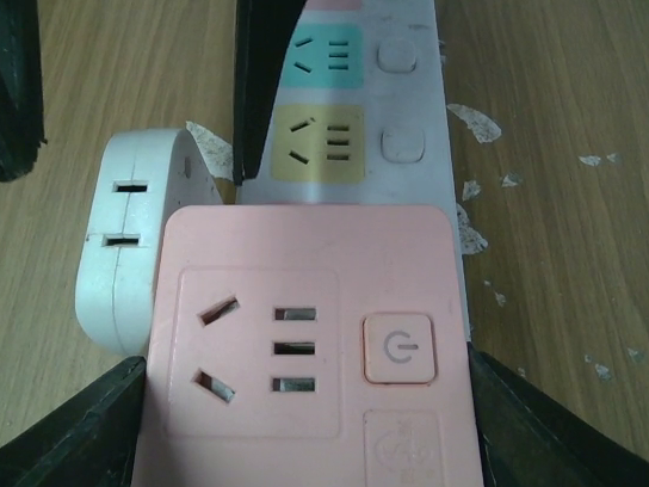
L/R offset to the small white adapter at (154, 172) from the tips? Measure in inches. Left: 1.3 inches
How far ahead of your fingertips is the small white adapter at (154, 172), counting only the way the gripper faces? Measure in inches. 1.1 inches
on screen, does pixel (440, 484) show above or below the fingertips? Below
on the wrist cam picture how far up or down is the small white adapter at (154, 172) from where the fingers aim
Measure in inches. Up: 1.4 inches
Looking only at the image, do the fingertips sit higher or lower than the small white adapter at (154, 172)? Lower
